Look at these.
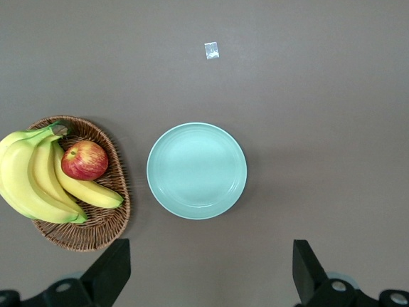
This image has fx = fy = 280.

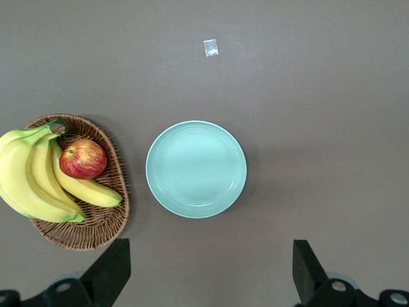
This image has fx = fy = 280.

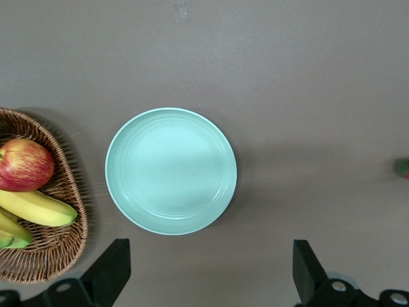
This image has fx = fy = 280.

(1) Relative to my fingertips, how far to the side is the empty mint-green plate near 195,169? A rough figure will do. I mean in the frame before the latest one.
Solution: left: 59 millimeters
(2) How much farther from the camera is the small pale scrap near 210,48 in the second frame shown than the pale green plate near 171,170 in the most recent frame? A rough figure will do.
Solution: 95 millimeters
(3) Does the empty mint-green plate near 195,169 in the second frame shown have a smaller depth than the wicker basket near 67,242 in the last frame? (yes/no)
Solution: no
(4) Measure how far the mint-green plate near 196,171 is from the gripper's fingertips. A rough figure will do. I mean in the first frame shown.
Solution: 408 millimeters
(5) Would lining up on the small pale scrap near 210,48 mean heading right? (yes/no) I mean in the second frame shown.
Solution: no
